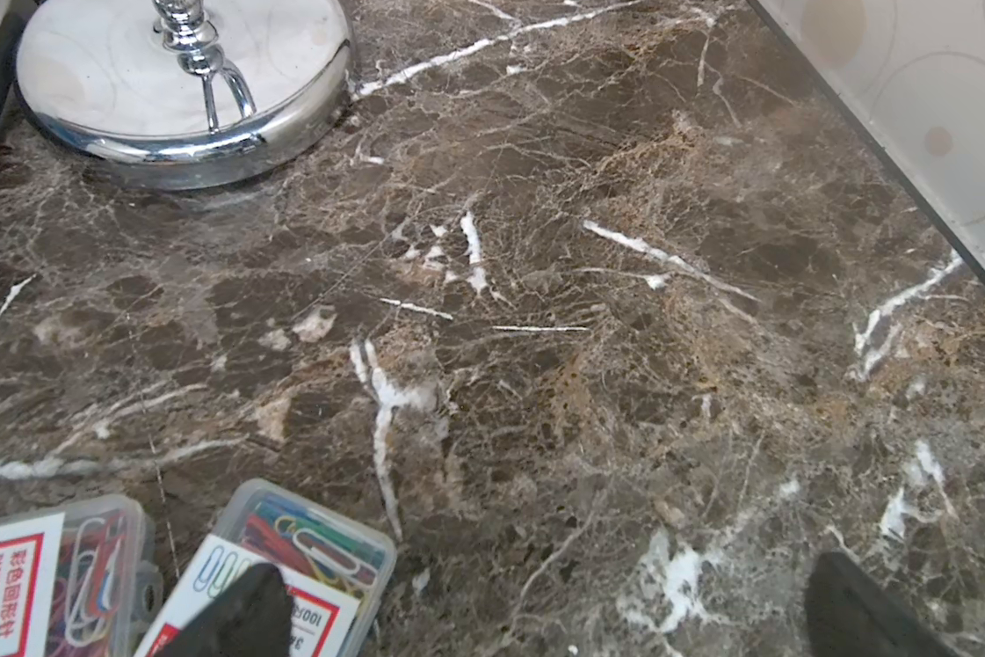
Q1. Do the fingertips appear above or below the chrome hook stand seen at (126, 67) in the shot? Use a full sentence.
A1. The fingertips appear below the chrome hook stand seen at (126, 67) in the shot.

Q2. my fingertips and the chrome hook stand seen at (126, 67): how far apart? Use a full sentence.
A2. The Euclidean distance from the gripper fingertips to the chrome hook stand seen at (126, 67) is 28.1 centimeters.

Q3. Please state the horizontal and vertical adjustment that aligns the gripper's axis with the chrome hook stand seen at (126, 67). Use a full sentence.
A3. Move the gripper 18.9 centimeters to the left and 4.1 centimeters up.

